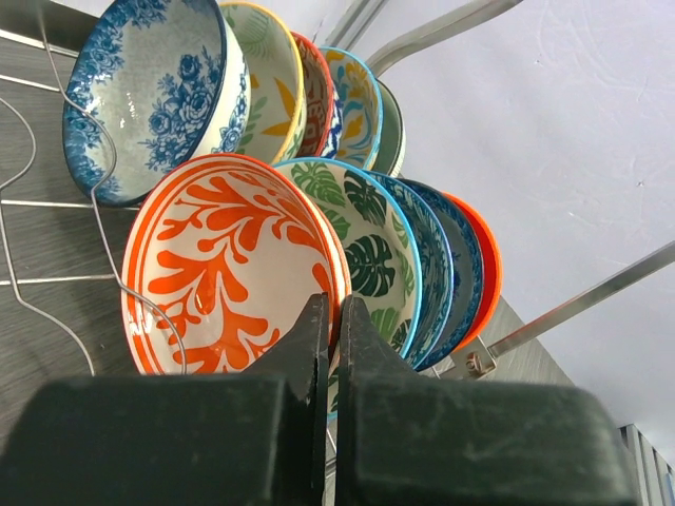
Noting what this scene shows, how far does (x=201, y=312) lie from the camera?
186 mm

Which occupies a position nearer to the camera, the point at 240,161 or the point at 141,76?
the point at 240,161

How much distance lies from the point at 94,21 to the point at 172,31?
57mm

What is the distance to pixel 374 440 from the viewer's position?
3.4 cm

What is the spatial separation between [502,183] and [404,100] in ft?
0.642

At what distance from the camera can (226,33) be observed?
6.93 inches

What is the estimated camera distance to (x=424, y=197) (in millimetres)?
233

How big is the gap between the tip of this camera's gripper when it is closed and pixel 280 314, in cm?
3.3

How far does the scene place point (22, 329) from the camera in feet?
0.634

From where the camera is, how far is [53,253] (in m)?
0.223

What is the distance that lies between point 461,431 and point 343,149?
0.995 feet

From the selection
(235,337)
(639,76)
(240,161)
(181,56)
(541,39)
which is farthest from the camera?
(541,39)

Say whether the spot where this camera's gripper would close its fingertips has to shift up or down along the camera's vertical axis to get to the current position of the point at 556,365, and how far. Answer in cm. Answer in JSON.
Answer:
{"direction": "down", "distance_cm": 13.4}

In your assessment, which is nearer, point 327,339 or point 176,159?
point 327,339

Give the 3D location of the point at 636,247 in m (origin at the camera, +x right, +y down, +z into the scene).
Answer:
(0.390, -0.010, 0.534)

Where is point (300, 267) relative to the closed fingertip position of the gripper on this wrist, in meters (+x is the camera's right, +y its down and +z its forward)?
(-0.013, -0.012, 0.020)

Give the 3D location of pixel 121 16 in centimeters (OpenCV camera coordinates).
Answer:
(-11.6, -12.8, 21.9)

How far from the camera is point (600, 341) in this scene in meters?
0.587

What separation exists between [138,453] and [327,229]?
0.110 meters

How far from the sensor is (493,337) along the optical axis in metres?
0.486

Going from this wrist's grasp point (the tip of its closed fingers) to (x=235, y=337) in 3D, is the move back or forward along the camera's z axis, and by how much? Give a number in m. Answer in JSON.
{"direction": "forward", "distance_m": 0.030}

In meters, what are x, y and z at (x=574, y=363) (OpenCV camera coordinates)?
(0.354, 0.163, 0.613)

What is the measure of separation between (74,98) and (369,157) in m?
0.170

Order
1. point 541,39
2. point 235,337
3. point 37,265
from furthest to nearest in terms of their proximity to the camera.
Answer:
1. point 541,39
2. point 37,265
3. point 235,337

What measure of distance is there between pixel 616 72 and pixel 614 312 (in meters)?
0.314

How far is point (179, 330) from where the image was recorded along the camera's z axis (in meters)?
0.185

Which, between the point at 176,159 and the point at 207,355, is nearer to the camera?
the point at 207,355
